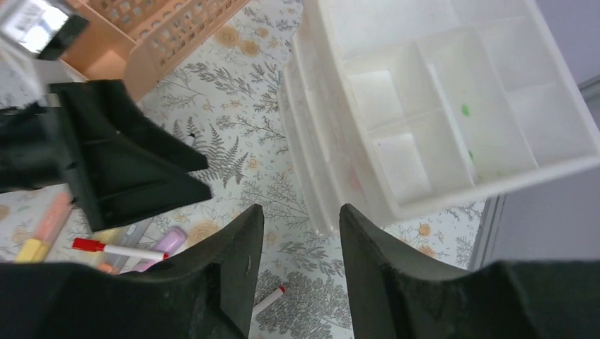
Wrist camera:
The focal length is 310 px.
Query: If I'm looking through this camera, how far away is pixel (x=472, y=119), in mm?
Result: 259 mm
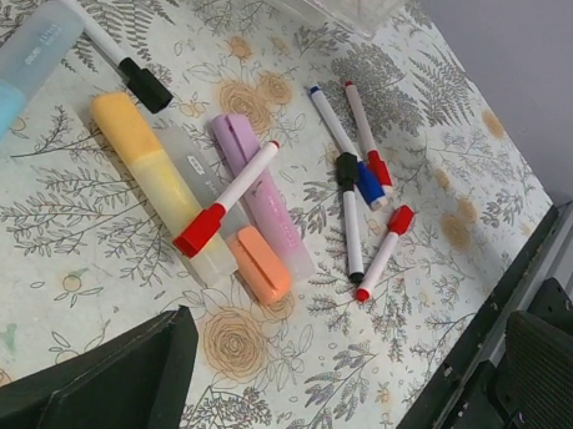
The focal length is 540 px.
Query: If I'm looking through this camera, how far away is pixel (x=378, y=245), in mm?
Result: 406 mm
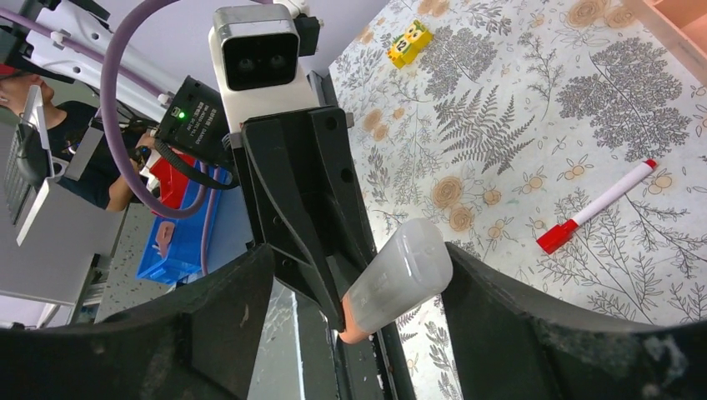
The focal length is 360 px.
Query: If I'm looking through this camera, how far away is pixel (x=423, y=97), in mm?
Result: 507 mm
